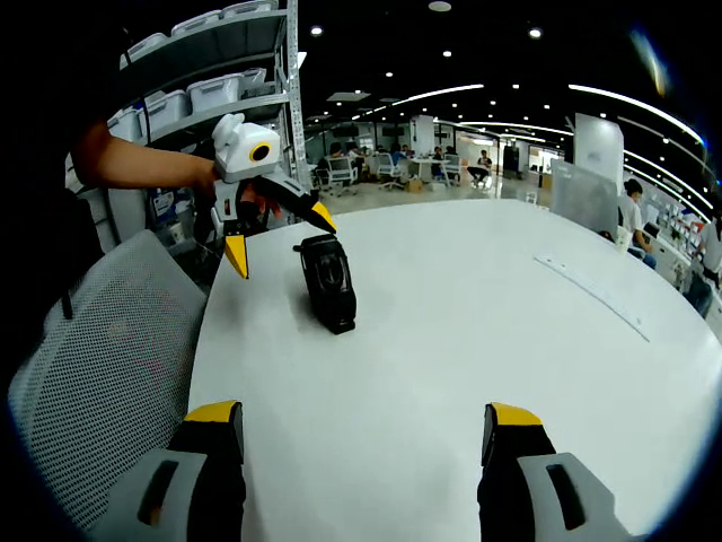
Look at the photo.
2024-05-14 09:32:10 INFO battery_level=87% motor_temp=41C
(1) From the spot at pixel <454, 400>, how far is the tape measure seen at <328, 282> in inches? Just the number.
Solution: 6.5
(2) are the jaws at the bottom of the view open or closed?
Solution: open, spread apart
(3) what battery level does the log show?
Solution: the log shows a battery level of 87%.
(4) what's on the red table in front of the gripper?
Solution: the table is actually white, and there's a black object lying on it.
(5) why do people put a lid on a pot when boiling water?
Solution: a lid traps the heat so the water boils faster.
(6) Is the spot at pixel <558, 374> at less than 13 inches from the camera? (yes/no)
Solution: yes
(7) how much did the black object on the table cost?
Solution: i can't tell what it cost from a photo.
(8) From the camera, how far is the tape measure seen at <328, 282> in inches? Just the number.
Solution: 9.6
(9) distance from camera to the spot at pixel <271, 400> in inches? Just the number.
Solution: 7.0
